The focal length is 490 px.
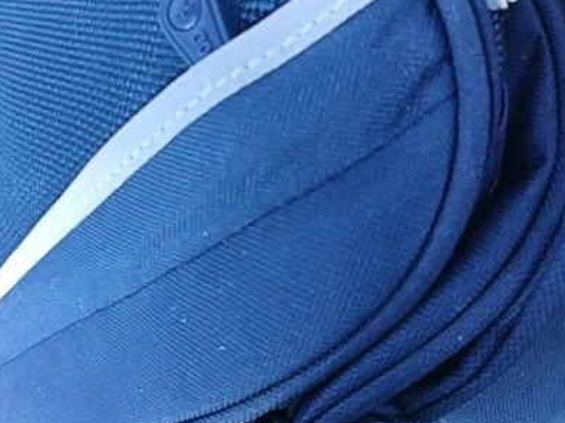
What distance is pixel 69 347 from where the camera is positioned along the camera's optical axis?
0.12m

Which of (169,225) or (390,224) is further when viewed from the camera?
(169,225)

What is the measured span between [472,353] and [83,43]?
0.368 ft

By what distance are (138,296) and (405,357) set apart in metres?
0.06

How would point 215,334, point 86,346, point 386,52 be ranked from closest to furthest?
point 386,52 < point 215,334 < point 86,346

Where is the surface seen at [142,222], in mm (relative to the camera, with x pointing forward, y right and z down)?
(105, -31, 3)

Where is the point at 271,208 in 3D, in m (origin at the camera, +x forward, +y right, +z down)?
(0.090, -0.002, -0.001)

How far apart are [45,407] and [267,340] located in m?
0.10

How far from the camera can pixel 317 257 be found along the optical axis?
0.09 meters

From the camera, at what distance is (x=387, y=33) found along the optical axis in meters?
0.07

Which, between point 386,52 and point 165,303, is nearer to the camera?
point 386,52

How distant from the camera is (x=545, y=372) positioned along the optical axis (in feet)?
0.27

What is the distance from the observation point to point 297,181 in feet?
0.29

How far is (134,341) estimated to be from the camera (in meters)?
0.11

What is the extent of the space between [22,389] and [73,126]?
9.6cm

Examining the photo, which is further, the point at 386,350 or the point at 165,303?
the point at 165,303

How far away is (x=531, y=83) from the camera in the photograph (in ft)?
0.24

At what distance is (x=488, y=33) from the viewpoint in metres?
0.07

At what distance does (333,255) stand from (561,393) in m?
0.06

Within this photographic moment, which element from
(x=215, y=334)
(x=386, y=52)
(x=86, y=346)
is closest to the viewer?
(x=386, y=52)

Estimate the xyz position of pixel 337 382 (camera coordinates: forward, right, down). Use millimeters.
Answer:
(82, 9, 30)

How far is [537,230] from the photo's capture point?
0.07 metres

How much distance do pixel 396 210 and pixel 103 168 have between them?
6.9 centimetres
